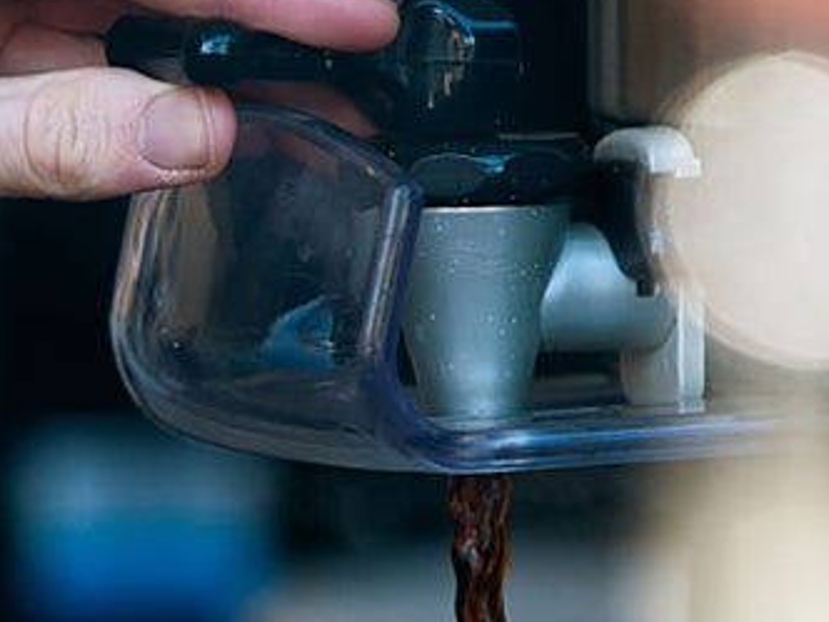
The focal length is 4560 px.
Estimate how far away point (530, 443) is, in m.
0.778
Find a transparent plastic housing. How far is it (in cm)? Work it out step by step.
Location: (325, 325)
Edge pixels: (126, 231), (750, 445)
Apparent size = √((750 - 126)² + (445 - 231)²) = 660 px
Actual size ≈ 11.6 cm
Depth = focal length × actual size / apparent size = 4560 × 11.6 / 660 = 80.1 cm
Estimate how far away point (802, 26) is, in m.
0.783
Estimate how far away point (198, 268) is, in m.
0.837
